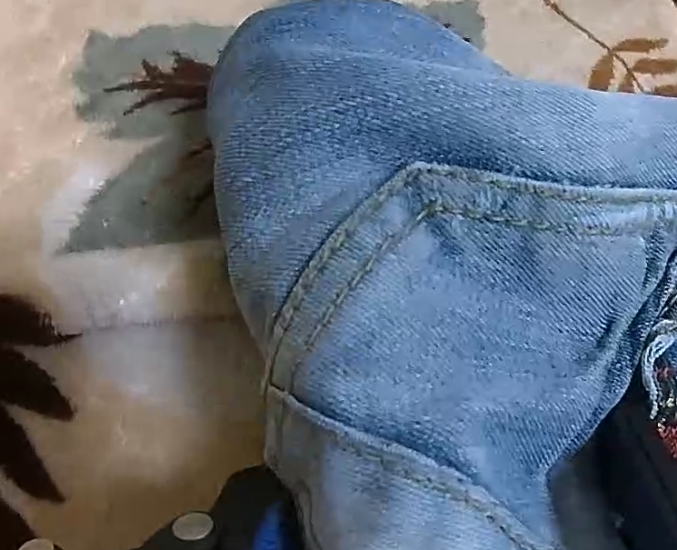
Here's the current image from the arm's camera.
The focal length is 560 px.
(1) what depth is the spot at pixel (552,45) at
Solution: around 8.0 in
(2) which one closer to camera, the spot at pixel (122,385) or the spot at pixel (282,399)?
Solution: the spot at pixel (282,399)
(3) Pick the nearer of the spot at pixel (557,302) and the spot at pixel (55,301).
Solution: the spot at pixel (557,302)
